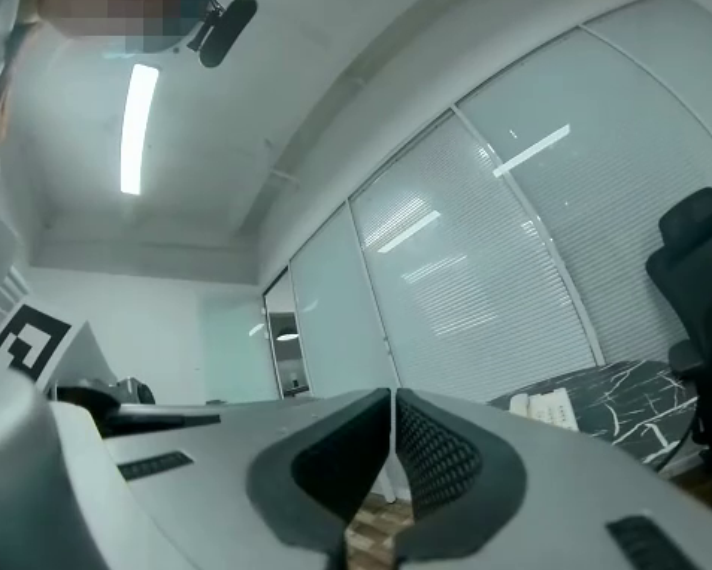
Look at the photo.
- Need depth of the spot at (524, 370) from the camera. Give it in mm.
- 823 millimeters
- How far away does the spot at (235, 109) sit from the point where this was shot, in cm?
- 181.1 centimeters
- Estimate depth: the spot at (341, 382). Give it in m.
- 1.779 meters
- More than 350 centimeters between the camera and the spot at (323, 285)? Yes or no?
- No
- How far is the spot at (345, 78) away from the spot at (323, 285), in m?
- 2.048 meters
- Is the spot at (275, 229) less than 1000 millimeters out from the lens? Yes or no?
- No
